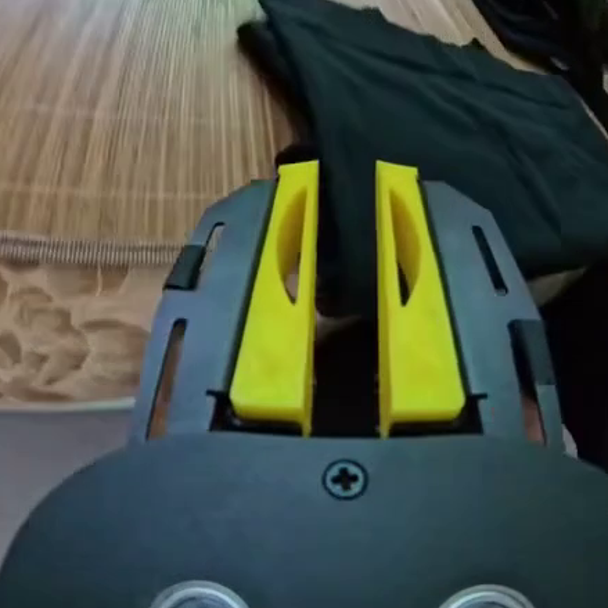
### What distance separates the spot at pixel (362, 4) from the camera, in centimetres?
Around 38.5 cm

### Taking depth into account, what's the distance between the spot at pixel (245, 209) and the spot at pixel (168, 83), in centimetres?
Around 21.8 cm

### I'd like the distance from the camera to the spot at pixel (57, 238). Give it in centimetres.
Around 19.5 cm

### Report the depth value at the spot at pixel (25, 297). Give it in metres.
Around 0.200 m

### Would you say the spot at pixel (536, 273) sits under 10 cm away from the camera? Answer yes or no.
No

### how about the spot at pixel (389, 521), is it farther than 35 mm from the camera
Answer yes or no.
Yes

